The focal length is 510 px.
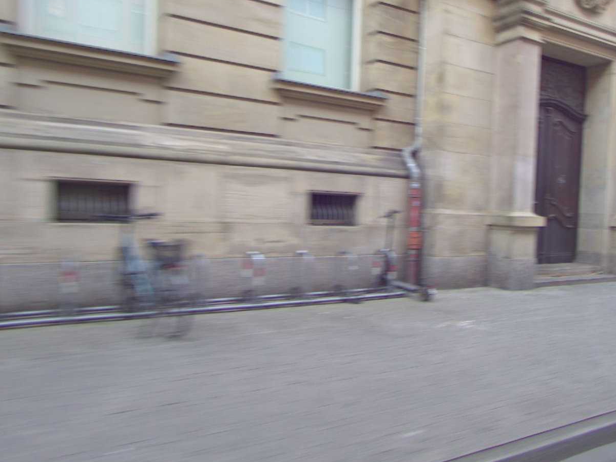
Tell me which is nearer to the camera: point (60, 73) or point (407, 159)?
point (60, 73)

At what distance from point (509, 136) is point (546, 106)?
7.55 feet

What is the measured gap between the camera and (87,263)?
620cm

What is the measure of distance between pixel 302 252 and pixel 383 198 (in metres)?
1.87

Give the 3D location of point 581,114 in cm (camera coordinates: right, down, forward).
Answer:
(579, -238, 1033)

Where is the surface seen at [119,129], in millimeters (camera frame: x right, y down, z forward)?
(-2346, -1223, 6458)

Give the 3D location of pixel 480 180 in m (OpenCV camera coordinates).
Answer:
(3.06, -0.86, 8.74)

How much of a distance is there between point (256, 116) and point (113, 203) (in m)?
2.29

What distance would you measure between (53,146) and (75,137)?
0.27 meters

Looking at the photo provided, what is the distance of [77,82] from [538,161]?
8.38 m

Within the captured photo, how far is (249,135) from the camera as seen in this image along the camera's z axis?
733 cm

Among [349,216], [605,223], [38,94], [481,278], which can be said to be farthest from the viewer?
[605,223]

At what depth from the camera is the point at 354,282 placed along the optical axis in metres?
7.94

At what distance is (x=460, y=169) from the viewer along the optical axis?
849 cm

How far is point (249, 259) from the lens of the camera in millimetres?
7094

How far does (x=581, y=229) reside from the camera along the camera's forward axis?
10435 millimetres

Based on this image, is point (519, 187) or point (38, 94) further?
point (519, 187)

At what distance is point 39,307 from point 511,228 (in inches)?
274

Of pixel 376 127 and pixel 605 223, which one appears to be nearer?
pixel 376 127

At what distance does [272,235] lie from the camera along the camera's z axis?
7291 millimetres

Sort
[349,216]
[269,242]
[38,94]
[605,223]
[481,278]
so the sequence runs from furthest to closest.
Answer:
[605,223]
[481,278]
[349,216]
[269,242]
[38,94]

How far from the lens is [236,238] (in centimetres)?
707

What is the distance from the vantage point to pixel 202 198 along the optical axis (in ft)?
22.5
